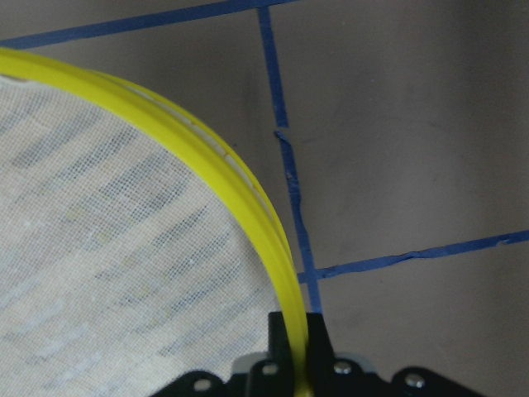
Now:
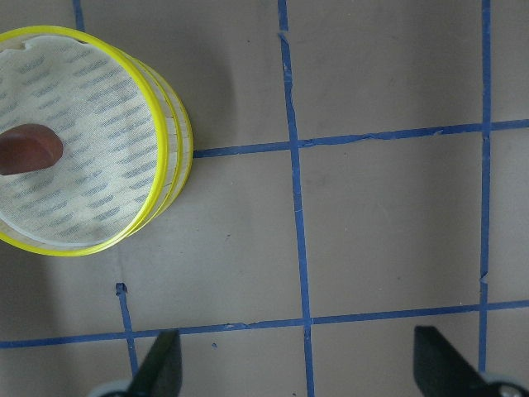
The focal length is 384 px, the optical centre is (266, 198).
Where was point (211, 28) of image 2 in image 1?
hidden
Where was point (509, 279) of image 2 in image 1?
out of view
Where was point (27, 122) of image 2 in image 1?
out of view
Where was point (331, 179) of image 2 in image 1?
[365, 316]
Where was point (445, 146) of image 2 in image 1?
[512, 259]
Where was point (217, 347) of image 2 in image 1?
out of view
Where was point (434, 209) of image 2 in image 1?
[505, 341]
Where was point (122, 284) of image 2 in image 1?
out of view
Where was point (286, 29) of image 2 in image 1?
[286, 125]
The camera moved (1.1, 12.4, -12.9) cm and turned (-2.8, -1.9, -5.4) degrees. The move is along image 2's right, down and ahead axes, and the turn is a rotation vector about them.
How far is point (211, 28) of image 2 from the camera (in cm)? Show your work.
Match in image 1: hidden, so can't triangulate
Depth by eye ≈ 45.5 cm
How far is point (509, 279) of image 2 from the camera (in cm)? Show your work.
Match in image 1: out of view, so can't triangulate
Depth by eye ≈ 50.3 cm
